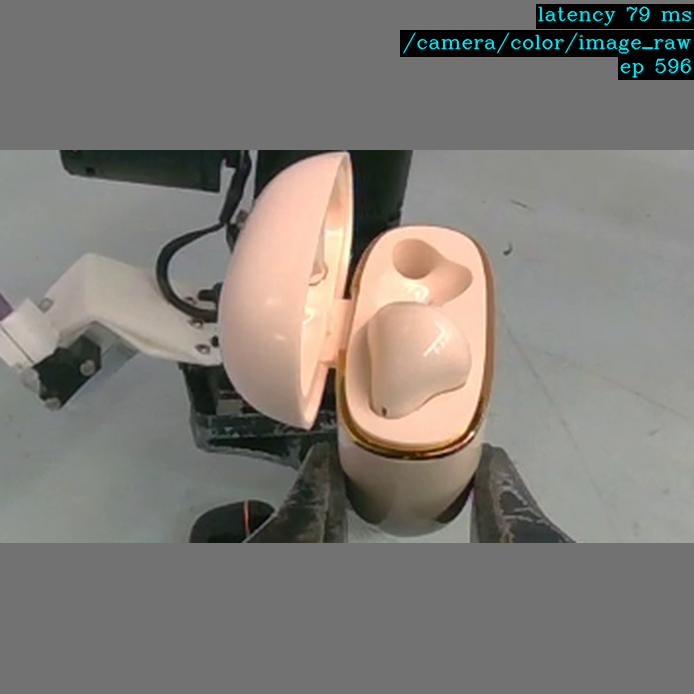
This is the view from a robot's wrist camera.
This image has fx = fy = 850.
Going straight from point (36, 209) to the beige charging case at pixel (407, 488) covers 55.6 cm.
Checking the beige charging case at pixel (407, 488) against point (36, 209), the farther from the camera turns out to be point (36, 209).
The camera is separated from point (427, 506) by 12.2 cm.
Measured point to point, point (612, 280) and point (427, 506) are 41.4 cm apart.
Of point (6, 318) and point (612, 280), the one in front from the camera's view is point (6, 318).
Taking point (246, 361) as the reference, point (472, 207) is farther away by 44.9 cm.
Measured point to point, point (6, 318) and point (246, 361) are 21.7 cm apart.
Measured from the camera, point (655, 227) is 53.1 cm away.
